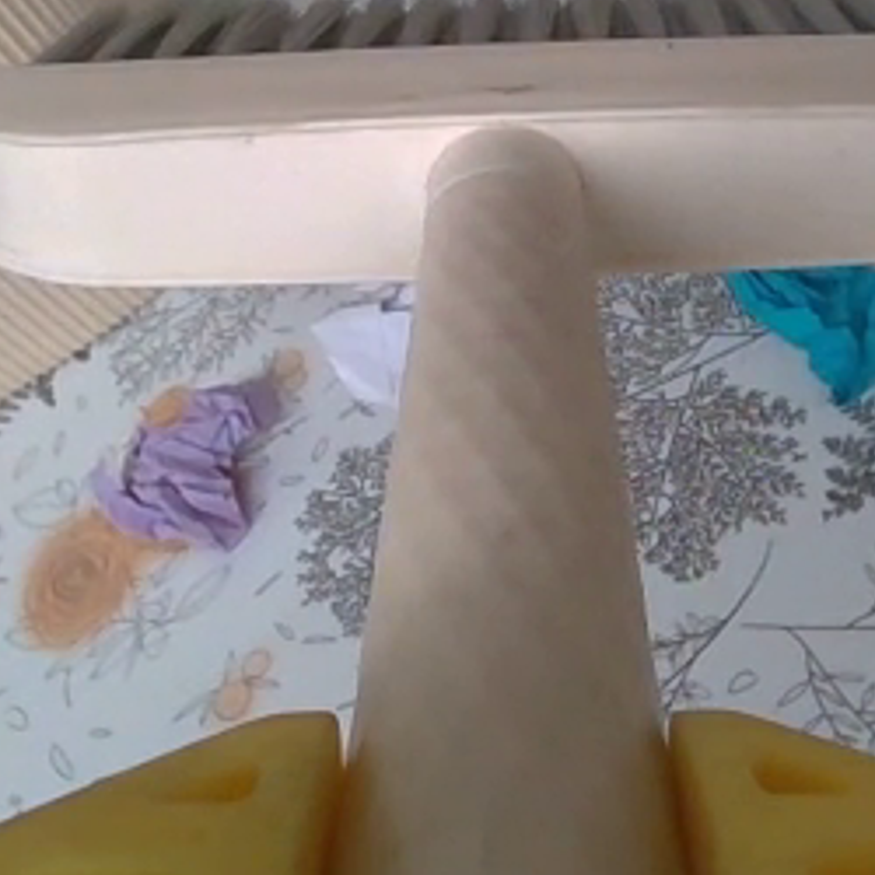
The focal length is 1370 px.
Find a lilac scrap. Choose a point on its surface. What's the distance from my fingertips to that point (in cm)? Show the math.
Where the fingertips would meet: at (503, 778), depth ≈ 9.3 cm
Lilac scrap: at (176, 488), depth ≈ 39.5 cm
Forward = object depth - fingertip depth = 39.5 - 9.3 = 30.2 cm
Right of the fingertips ≈ -9.1 cm
Down from the fingertips ≈ 3.1 cm
Total distance = sqrt(forward^2 + right^2 + down^2) = sqrt(30.2^2 + (-9.1)^2 + 3.1^2) = 31.7 cm
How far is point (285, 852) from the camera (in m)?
0.074
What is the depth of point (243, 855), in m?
0.073
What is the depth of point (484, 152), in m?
0.166
